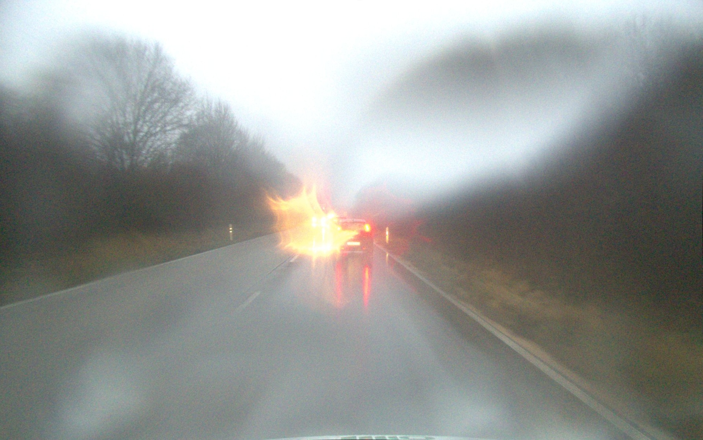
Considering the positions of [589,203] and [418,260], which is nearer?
[589,203]

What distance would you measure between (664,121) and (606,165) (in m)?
1.77

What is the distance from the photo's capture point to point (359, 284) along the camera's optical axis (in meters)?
23.3

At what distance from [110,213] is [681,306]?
2200 centimetres

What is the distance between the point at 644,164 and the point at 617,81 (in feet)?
37.0

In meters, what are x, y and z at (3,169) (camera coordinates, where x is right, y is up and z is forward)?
(-10.35, 1.32, 17.27)

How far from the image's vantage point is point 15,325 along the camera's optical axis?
8225 mm

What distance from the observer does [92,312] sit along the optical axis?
9480 millimetres

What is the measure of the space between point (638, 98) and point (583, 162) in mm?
2651

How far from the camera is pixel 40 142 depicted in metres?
20.6

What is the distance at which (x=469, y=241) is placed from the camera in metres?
30.1

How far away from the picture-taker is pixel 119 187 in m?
26.2

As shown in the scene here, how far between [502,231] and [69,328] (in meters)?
22.1

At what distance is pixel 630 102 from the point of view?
15.4 meters

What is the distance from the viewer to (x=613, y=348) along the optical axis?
6.83 meters

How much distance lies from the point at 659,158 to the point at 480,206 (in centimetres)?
1513

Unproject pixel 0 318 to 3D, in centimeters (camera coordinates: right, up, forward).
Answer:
(-546, -149, 907)

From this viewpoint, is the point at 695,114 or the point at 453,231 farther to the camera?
the point at 453,231

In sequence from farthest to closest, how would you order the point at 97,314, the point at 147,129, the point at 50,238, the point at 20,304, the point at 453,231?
the point at 147,129 > the point at 453,231 > the point at 50,238 > the point at 20,304 > the point at 97,314

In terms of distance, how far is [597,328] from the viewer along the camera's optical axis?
8129 millimetres

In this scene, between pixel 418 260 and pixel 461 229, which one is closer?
pixel 418 260

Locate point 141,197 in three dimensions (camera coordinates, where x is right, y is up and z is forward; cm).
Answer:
(-1089, 93, 2991)

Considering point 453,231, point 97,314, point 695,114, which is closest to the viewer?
point 97,314
